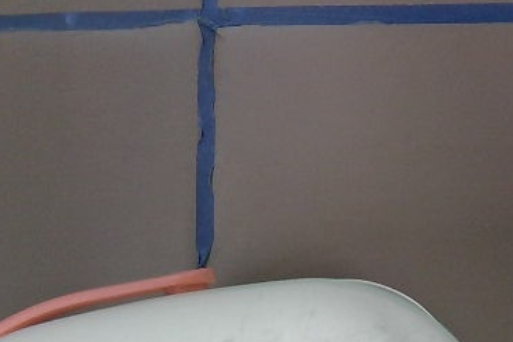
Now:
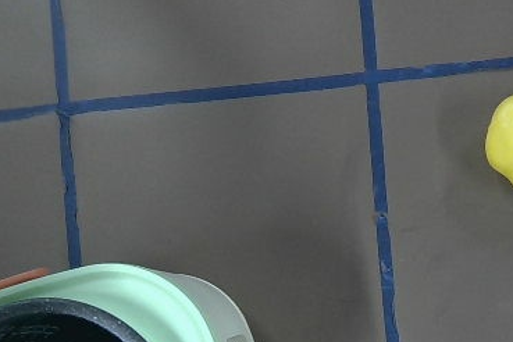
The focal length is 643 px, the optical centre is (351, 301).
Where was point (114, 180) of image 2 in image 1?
[272, 129]
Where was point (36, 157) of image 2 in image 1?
[163, 86]
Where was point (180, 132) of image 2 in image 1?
[375, 68]
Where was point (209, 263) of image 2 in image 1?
[397, 264]
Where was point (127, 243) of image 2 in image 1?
[281, 224]
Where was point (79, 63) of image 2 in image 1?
out of view
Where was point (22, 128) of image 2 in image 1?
[147, 41]
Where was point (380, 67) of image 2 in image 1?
out of view
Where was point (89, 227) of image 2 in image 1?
[230, 194]
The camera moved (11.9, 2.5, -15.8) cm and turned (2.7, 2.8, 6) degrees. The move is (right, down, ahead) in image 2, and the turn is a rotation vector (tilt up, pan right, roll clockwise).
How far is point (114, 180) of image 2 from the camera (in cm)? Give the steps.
Same point in image 1: (272, 129)
Lens distortion: small
With the camera's turn undone = (272, 129) rotated by (-2.7, -2.8, -6) degrees = (225, 171)
Shift in x = 225 − 114 = 111 px
Pixels from centre = 225 − 351 = -126 px
Depth = (focal length × move right − pixels from centre × move ahead) ÷ shift = (643 × 11.9 − (-126) × (-15.8)) ÷ 111 = (7651.7 − 1990.8) ÷ 111 = 5660.9 ÷ 111 = 51.0 cm
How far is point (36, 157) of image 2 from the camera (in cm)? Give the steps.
Same point in image 1: (163, 86)
Lens distortion: small
With the camera's turn undone = (163, 86) rotated by (-2.7, -2.8, -6) degrees = (111, 138)
Shift in x = 111 − 36 = 75 px
Pixels from centre = 111 − 351 = -240 px
Depth = (focal length × move right − pixels from centre × move ahead) ÷ shift = (643 × 11.9 − (-240) × (-15.8)) ÷ 75 = (7651.7 − 3792) ÷ 75 = 3859.7 ÷ 75 = 51.5 cm
